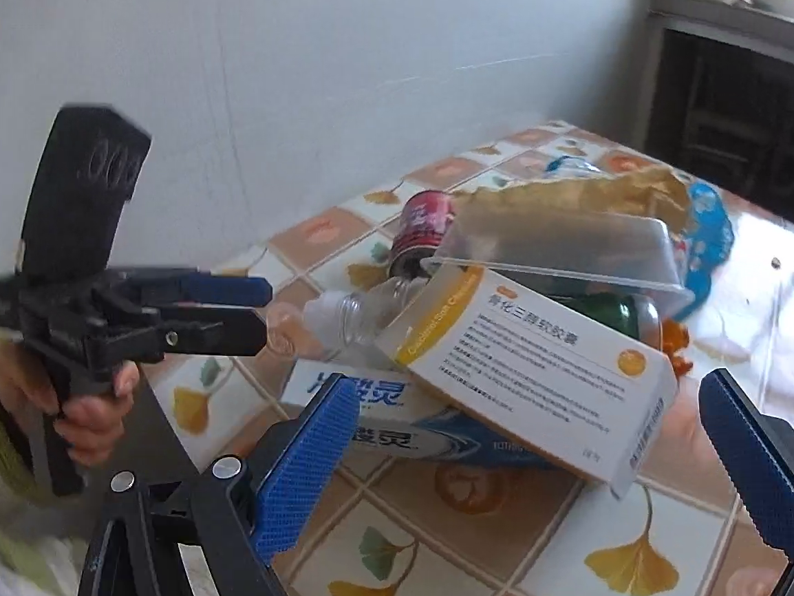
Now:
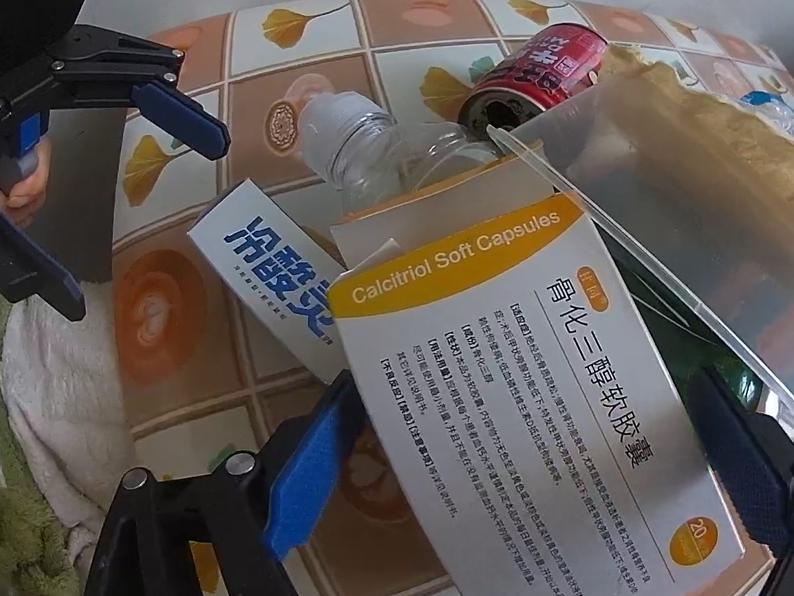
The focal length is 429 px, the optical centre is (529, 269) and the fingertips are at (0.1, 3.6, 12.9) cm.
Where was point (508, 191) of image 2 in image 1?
[447, 280]
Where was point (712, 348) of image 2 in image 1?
[575, 284]
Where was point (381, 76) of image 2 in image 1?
[321, 286]
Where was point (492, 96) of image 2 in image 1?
[404, 257]
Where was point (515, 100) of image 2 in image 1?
[418, 252]
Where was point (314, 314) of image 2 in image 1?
[385, 397]
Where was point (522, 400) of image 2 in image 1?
[506, 346]
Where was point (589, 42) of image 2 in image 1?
[436, 197]
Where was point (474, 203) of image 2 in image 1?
[434, 294]
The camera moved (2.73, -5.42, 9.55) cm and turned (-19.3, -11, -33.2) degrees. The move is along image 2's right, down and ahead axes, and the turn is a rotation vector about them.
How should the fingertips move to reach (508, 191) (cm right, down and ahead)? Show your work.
Same point in image 1: (447, 280)
Lens distortion: small
Without the rotation = (447, 280) rotated by (19.3, 11, 33.2) degrees = (574, 114)
Shift in y = 114 - 191 = -77 px
Pixels from centre = 114 - 269 = -155 px
Depth = (focal length · move down - pixels from centre · move ahead) / shift = (429 · (-5.42) - (-155) · 9.55) / (-77) = (-2325.18 - (-1480.25)) / (-77) = -844.93 / (-77) = 11.0 cm
Right of the camera = (x - centre x) · depth / focal length = (508 - 529) · 11.0 / 429 = -0.5 cm
Down from the camera = (y - centre y) · depth / focal length = (191 - 269) · 11.0 / 429 = -2.0 cm
Offset = (right, down, depth) - fingertips = (-0.5, -2.0, 11.0) - (0.1, 3.6, 12.9) = (-0.6, -5.6, -1.9) cm
Is that point where the fingertips would close? no
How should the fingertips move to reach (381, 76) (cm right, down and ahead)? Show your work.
Same point in image 1: (321, 286)
Lens distortion: large, but it has little effect on this depth
Without the rotation = (321, 286) rotated by (19.3, 11, 33.2) degrees = (465, 51)
Shift in x = 465 - 381 = 84 px
Pixels from centre = 465 - 529 = -64 px
Depth = (focal length · move right - pixels from centre · move ahead) / shift = (429 · 2.73 - (-64) · 9.55) / 84 = (1171.17 - (-611.2)) / 84 = 1782.37 / 84 = 21.2 cm
Right of the camera ≈ -8.3 cm
Down from the camera ≈ -10.8 cm
Offset = (right, down, depth) - fingertips = (-8.3, -10.8, 21.2) - (0.1, 3.6, 12.9) = (-8.4, -14.4, 8.3) cm
Is that point where the fingertips would close? no
